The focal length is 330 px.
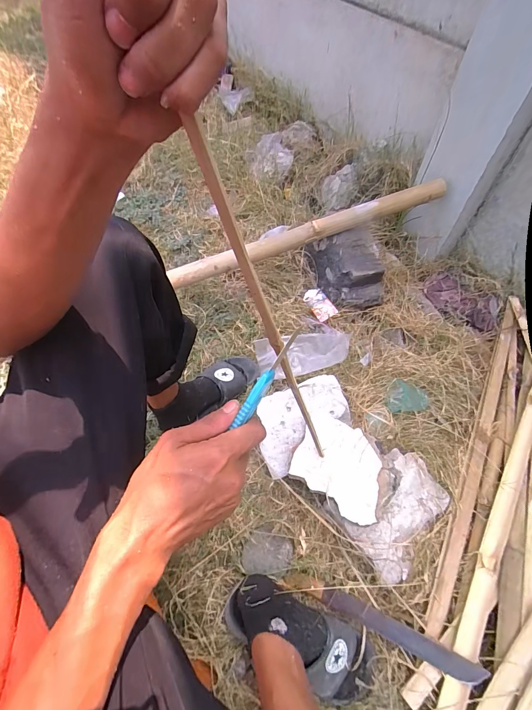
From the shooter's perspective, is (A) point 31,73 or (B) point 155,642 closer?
(B) point 155,642

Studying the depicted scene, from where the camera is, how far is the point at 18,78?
63.71 inches

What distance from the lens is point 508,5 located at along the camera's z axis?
1.917 ft

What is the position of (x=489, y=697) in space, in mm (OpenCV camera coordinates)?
(309, 474, 452)

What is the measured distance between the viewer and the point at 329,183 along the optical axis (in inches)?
41.98

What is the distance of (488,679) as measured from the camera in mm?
459

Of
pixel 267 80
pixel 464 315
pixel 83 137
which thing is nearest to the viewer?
pixel 83 137

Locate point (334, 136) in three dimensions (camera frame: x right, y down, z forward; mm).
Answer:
(240, -766, 1148)

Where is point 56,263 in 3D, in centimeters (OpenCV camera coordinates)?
(-14.7, -6.4, 22.9)

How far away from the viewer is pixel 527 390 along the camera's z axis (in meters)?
0.70

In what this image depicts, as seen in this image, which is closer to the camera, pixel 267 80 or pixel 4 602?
pixel 4 602

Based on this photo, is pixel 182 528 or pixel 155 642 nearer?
pixel 182 528

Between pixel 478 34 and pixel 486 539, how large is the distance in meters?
0.95

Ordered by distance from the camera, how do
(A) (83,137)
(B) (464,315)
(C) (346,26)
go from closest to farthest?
(A) (83,137) < (B) (464,315) < (C) (346,26)

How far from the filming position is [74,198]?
0.20 metres

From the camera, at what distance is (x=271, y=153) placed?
111.6 cm

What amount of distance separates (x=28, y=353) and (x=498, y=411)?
2.718ft

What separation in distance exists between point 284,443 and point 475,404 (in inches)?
16.90

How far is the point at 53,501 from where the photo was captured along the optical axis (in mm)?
301

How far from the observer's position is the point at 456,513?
0.58 metres

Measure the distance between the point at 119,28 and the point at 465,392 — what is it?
0.81 meters

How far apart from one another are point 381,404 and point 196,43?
0.71 meters

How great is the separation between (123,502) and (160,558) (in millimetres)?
47
